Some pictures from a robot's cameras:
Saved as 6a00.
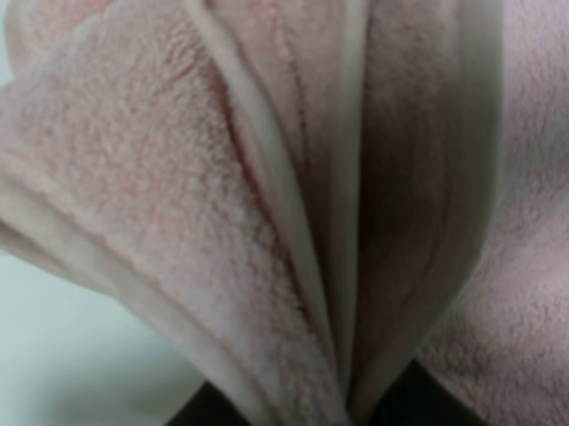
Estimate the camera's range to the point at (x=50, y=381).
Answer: 14.4 centimeters.
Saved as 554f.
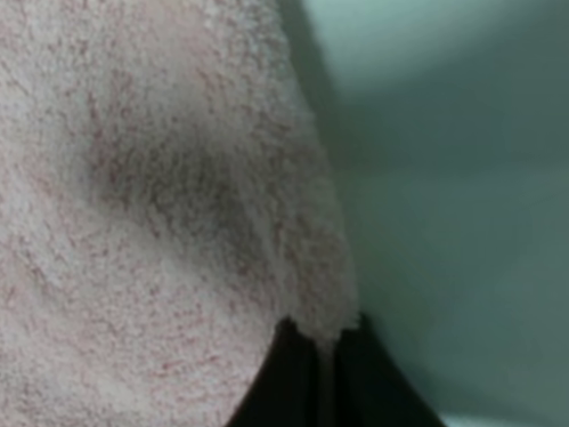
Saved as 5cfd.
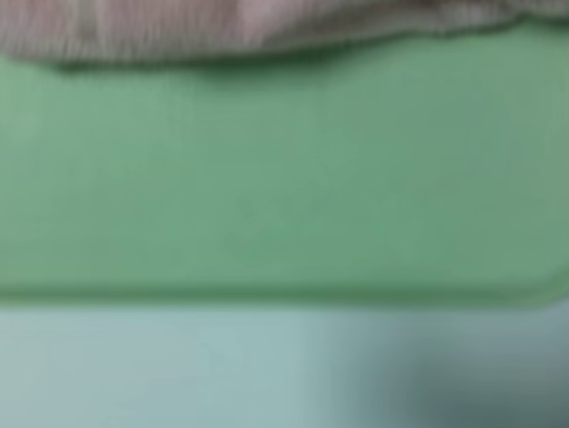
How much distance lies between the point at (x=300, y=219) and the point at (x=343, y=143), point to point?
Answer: 2.9 centimeters.
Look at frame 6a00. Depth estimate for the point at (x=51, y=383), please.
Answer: 14.4 centimeters.
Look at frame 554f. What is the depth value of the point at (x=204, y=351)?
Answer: 10.9 centimeters.
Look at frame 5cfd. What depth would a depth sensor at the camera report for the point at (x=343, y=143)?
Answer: 27.6 centimeters.
